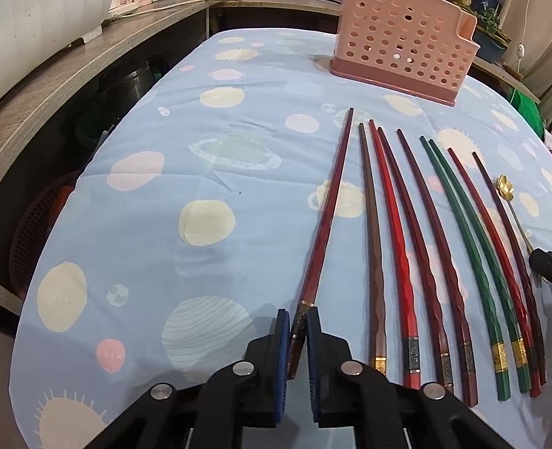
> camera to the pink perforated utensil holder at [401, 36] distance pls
~9.4 inches.
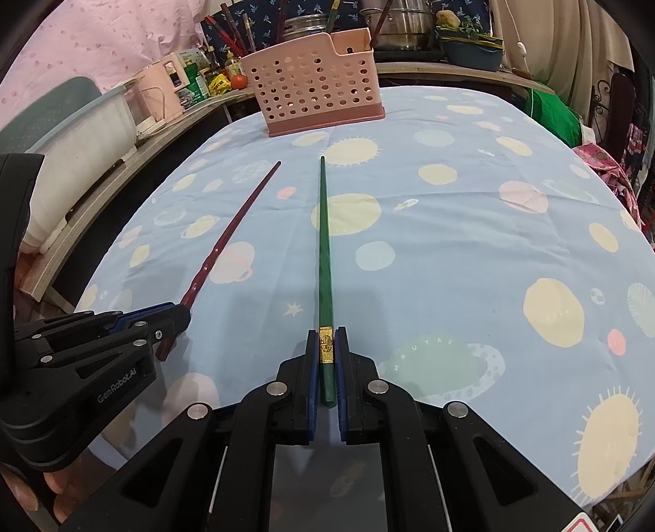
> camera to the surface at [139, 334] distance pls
~3.6 inches.
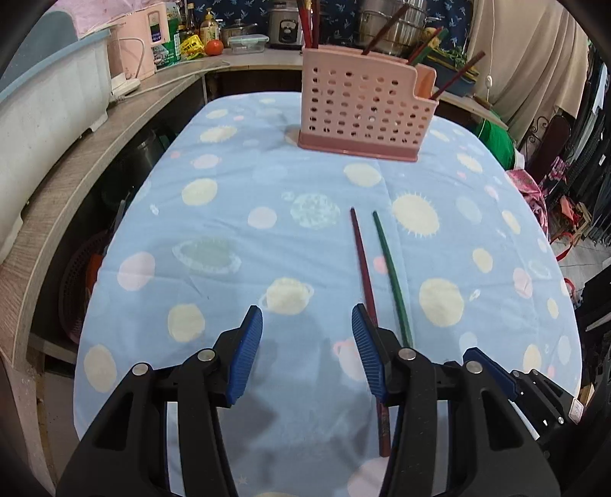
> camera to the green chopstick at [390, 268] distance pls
~8.3 inches.
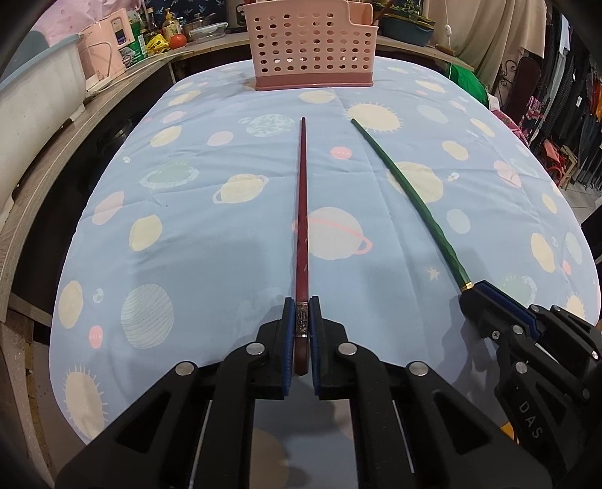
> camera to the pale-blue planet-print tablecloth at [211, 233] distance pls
~6.2 inches.
